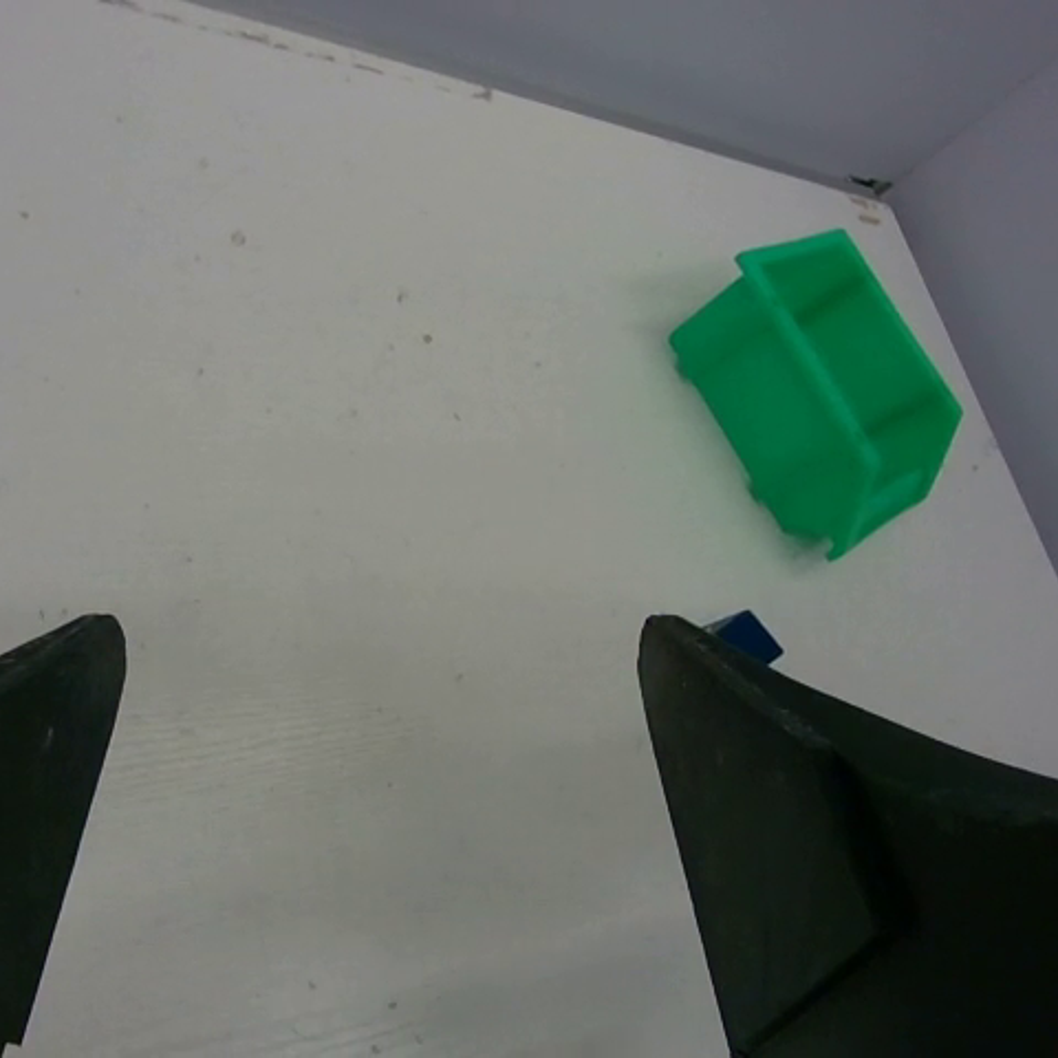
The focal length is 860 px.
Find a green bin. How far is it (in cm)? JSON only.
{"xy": [834, 408], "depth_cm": 48.3}
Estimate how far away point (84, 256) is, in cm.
38.9
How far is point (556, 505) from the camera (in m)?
0.467
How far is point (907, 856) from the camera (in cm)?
7.0
